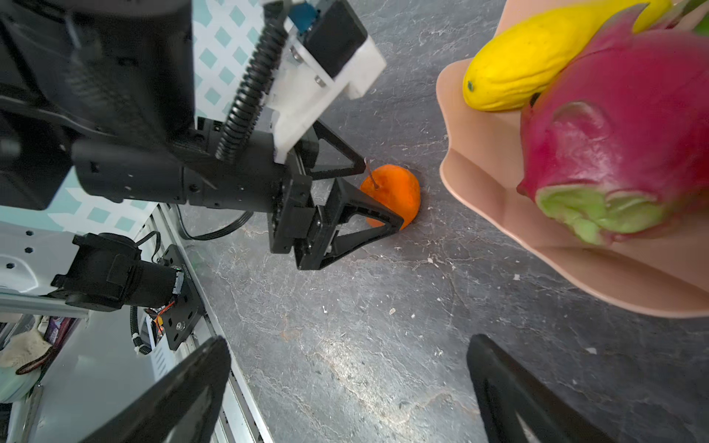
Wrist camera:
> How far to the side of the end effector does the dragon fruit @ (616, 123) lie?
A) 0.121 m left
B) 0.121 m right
B
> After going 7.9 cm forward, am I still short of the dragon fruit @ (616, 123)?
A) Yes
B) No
B
